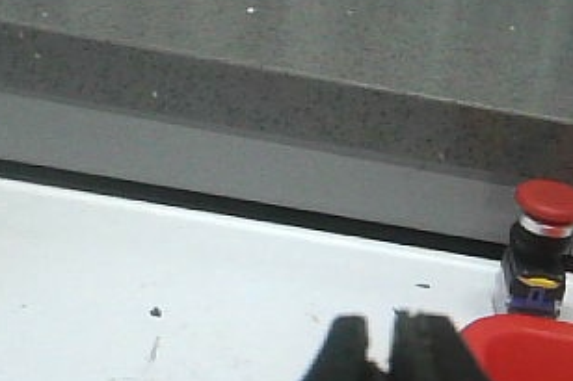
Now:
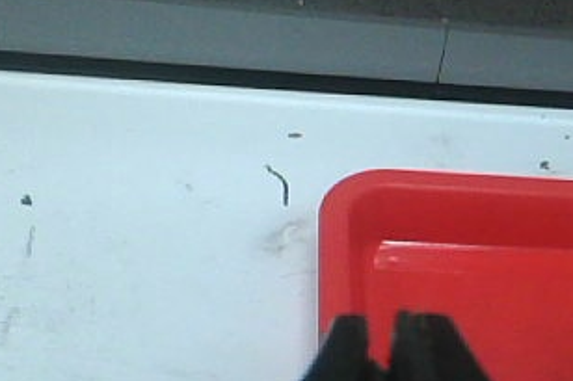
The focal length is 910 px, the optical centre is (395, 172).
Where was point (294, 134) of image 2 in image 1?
[423, 285]
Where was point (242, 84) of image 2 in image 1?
[372, 237]
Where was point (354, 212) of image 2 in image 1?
[490, 353]
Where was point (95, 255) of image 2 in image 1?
[218, 369]
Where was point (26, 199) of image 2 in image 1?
[156, 311]
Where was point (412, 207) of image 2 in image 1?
[550, 357]
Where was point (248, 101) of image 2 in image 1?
[377, 252]
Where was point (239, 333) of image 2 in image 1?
out of view
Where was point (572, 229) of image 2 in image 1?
out of view
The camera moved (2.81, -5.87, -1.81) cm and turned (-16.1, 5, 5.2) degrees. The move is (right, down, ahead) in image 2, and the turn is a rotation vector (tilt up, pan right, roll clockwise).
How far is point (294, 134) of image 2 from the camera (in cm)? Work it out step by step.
Same point in image 1: (423, 285)
Lens distortion: small
Corrected for the turn = (423, 285) rotated by (16.1, -5, -5.2) degrees = (342, 28)
Parallax in y = 28 − 134 = -106 px
Pixels from centre = 28 − 172 = -144 px
Depth = (focal length × move down − pixels from centre × move ahead) ÷ parallax = (910 × (-5.87) − (-144) × (-1.81)) ÷ (-106) = (-5341.7 − 260.64) ÷ (-106) = -5602.34 ÷ (-106) = 52.9 cm
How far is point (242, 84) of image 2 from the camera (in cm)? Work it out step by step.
Same point in image 1: (372, 237)
Lens distortion: small
Corrected for the turn = (372, 237) rotated by (16.1, -5, -5.2) degrees = (285, -16)
Parallax in y = -16 − 84 = -100 px
Pixels from centre = -16 − 172 = -188 px
Depth = (focal length × move down − pixels from centre × move ahead) ÷ parallax = (910 × (-5.87) − (-188) × (-1.81)) ÷ (-100) = (-5341.7 − 340.28) ÷ (-100) = -5681.98 ÷ (-100) = 56.8 cm
